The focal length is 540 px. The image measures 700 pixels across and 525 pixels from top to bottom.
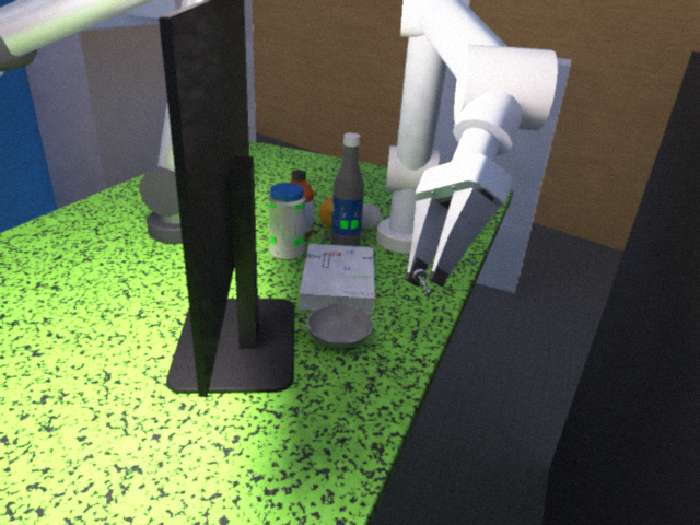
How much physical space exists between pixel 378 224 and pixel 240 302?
1.509 ft

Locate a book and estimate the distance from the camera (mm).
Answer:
(338, 277), 927 mm

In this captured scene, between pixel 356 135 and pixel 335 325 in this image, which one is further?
pixel 356 135

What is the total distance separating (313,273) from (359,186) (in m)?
0.198

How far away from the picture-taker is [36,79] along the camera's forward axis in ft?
5.406

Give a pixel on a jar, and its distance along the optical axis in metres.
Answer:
(287, 221), 0.987 metres

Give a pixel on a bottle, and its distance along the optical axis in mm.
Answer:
(348,196), 1011 mm

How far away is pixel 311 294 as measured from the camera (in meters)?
0.875

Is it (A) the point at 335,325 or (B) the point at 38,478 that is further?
(A) the point at 335,325

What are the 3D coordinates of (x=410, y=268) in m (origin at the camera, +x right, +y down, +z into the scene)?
(0.064, 0.006, 0.562)

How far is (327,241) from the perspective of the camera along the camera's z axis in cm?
111.5

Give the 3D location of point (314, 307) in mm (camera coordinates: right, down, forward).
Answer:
(-59, 75, 889)

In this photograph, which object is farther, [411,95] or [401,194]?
[401,194]

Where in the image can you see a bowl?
[339,325]

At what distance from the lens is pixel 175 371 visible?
725 millimetres

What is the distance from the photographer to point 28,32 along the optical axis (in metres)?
0.842

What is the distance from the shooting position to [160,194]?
40.24 inches

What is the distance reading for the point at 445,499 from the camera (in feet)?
5.544

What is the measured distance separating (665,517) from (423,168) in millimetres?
652

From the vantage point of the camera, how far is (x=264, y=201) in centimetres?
127.8

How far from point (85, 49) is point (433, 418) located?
5.459 ft
